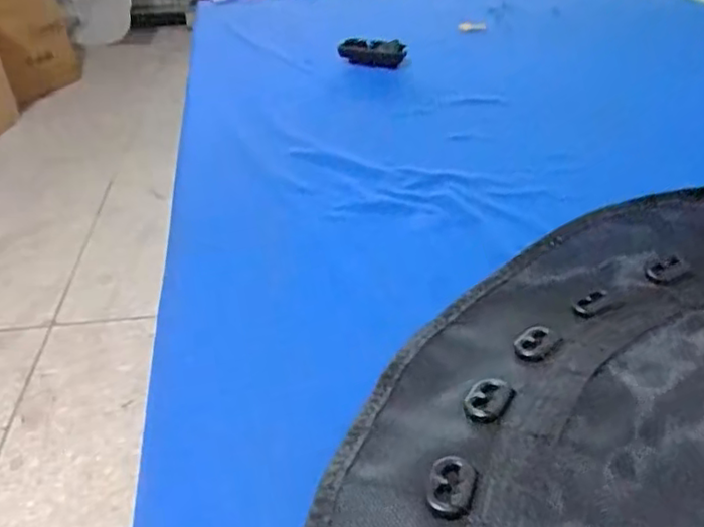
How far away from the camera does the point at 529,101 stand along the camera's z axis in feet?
4.204

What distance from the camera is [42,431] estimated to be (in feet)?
4.557

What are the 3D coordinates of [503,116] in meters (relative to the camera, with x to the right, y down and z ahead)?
(0.292, -0.284, 1.251)

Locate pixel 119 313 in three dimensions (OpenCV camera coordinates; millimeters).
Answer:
(-628, 134, 1752)

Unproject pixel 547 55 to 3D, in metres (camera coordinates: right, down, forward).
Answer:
(0.402, -0.427, 1.335)

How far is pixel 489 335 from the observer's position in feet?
1.688

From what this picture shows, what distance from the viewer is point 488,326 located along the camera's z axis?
524 millimetres

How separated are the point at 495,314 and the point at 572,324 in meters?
0.061

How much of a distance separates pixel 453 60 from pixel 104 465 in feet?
3.454

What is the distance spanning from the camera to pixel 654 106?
1297 millimetres

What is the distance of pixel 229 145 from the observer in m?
0.861

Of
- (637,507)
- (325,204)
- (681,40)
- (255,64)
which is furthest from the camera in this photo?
(681,40)

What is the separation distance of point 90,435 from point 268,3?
3.206 ft

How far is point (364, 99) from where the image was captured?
115.2 cm

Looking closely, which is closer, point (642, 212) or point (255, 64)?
point (642, 212)

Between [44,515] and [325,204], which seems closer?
[325,204]

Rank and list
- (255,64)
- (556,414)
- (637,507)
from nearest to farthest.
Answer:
(637,507) → (556,414) → (255,64)

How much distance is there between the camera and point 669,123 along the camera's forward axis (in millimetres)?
1278

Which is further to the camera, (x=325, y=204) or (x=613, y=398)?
(x=325, y=204)

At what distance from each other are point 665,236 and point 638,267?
0.053m

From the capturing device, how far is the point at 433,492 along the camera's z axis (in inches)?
15.07

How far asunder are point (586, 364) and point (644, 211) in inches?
8.67

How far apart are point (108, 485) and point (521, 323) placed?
1051 mm
